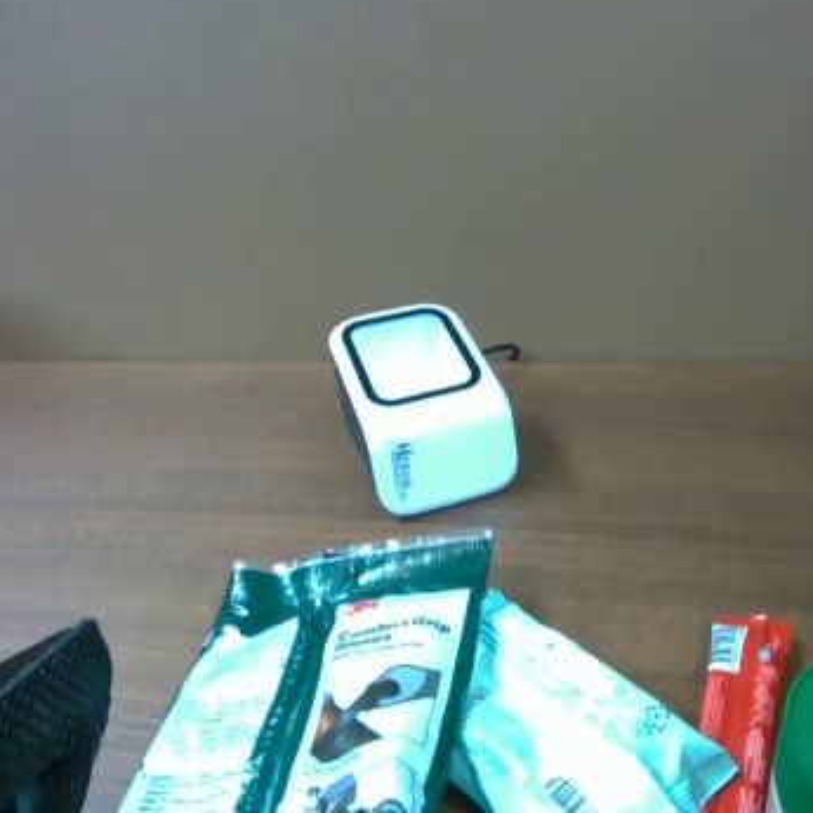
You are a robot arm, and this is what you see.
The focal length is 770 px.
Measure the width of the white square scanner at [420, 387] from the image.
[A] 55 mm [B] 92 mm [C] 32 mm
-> [B]
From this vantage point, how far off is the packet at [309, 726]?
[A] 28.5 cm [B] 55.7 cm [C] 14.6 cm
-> [A]
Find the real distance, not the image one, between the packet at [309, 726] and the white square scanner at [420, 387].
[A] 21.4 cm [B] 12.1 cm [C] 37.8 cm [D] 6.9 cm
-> [A]
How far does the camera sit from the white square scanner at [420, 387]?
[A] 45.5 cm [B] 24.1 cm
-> [A]
